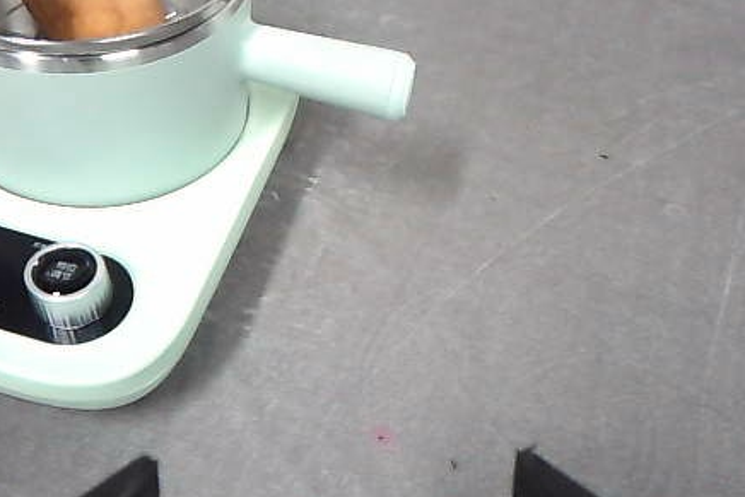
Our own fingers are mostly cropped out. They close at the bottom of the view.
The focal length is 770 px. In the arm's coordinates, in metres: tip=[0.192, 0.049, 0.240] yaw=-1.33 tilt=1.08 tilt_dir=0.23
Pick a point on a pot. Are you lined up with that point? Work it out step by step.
Pot: at (101, 110)
Spot straight below the gripper: below the picture
Offset right in the picture: about -0.098 m
Offset up in the picture: about 0.214 m
Picture right, in the arm's axes = (cos(yaw), sin(yaw)) = (cos(-1.33), sin(-1.33)) = (0.238, -0.971)
Picture up, in the arm's axes = (-sin(yaw), cos(yaw)) = (0.971, 0.238)
Move = offset right * picture right + offset up * picture up = -0.098 * (0.238, -0.971) + 0.214 * (0.971, 0.238) = (0.184, 0.146) m
Target = tip + move = (0.192, 0.049) + (0.184, 0.146) = (0.376, 0.195) m
Length of the move = sqrt(0.184^2 + 0.146^2) = 0.235 m
Lined up (within 0.02 m)? 0.235 >= 0.02, so no
